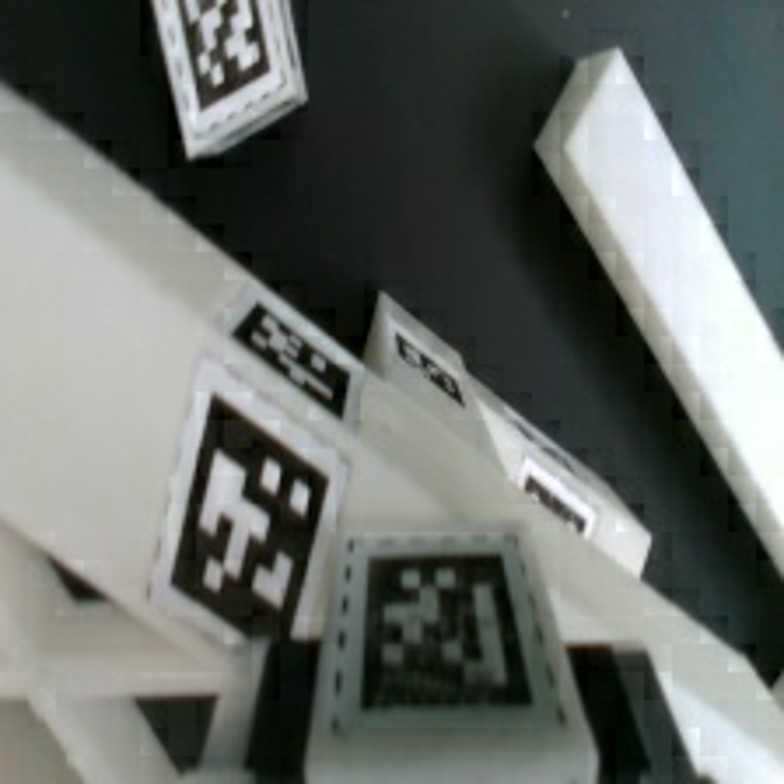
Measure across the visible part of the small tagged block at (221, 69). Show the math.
Physical size ≈ 3.2 cm
Edges: (171, 79), (295, 56)
Size in the image = sqrt((295 - 171)^2 + (79 - 56)^2) = 126 px
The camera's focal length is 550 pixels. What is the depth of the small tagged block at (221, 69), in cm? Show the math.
Distance = focal length * physical size / size in the image = 550 * 3.2 / 126 = 14.0 cm
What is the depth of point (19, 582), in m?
0.096
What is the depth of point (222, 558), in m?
0.087
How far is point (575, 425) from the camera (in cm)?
19.5
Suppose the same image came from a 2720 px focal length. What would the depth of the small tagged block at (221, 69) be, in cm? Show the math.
Distance = focal length * physical size / size in the image = 2720 * 3.2 / 126 = 69.1 cm
